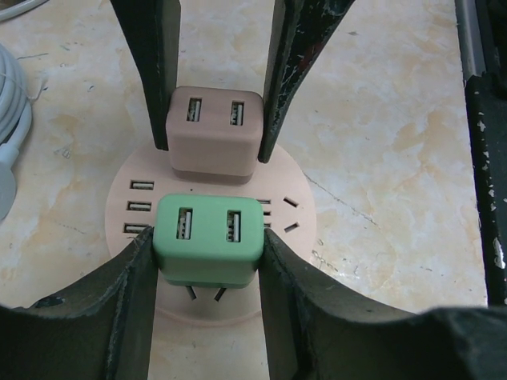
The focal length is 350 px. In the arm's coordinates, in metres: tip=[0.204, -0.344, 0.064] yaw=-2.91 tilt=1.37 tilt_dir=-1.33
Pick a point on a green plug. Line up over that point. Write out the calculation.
Green plug: at (209, 230)
Going straight down, the gripper lands at: (209, 236)
Error right in the picture ~ 0.001 m
Error up in the picture ~ -0.008 m
Picture right, in the arm's axes = (cos(yaw), sin(yaw)) = (cos(-2.91), sin(-2.91)) = (-0.973, -0.230)
Picture up, in the arm's axes = (-sin(yaw), cos(yaw)) = (0.230, -0.973)
Move = error right * picture right + error up * picture up = 0.001 * (-0.973, -0.230) + (-0.008) * (0.230, -0.973) = (-0.003, 0.008) m
Goal = tip + move = (0.204, -0.344) + (-0.003, 0.008) = (0.201, -0.336) m
Length of the move = sqrt((-0.003)**2 + 0.008**2) = 0.009 m
Lined up before the move (within 0.02 m)? 0.009 < 0.02, so yes
